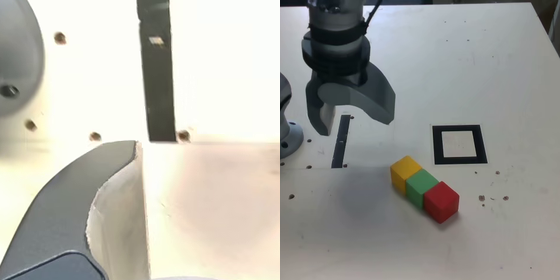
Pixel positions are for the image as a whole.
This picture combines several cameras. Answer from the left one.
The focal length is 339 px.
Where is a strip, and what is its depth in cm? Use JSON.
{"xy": [155, 53], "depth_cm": 21.1}
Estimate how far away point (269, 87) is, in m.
0.208
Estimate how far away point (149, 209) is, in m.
0.274
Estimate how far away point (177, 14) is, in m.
0.198
